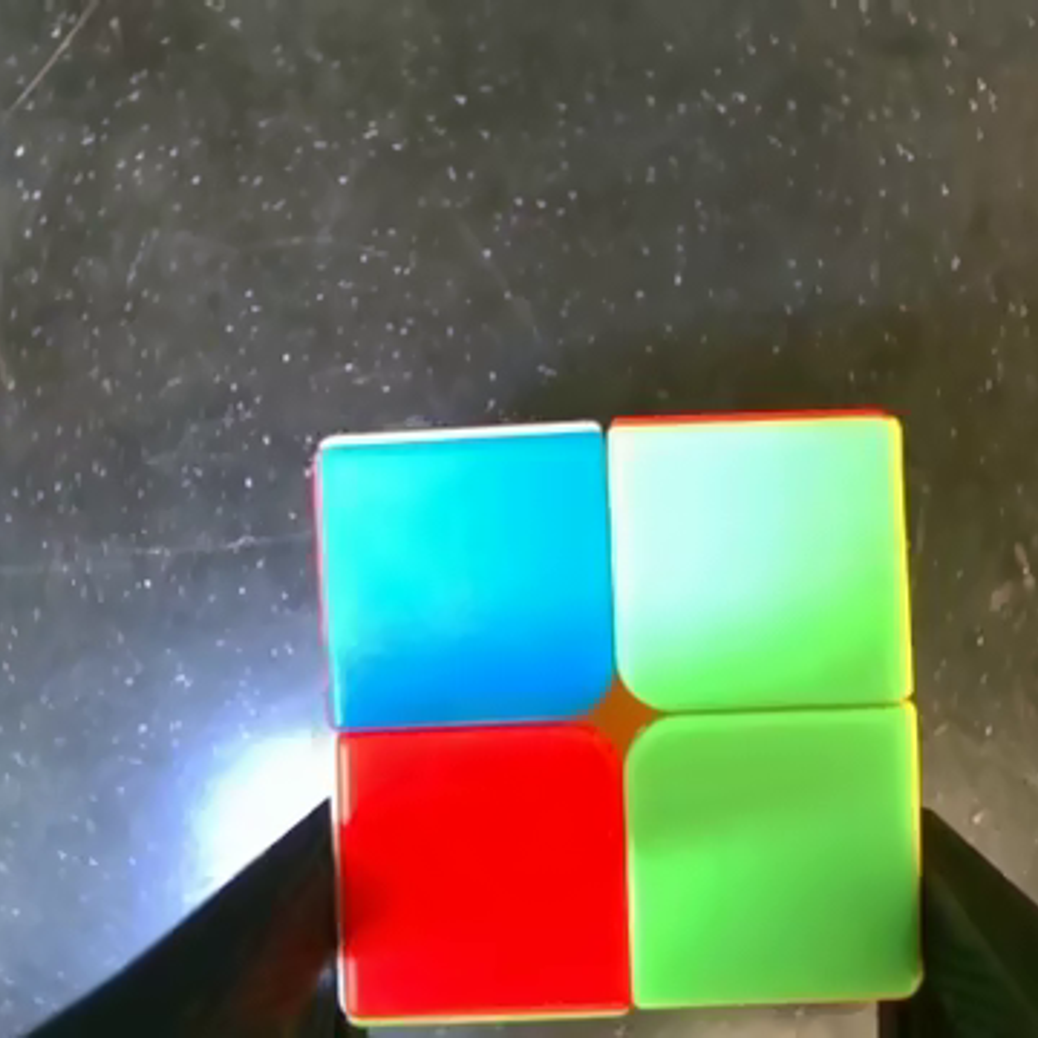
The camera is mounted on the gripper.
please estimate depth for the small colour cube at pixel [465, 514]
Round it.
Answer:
Close to 3 in.
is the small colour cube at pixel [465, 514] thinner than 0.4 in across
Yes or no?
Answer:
No.
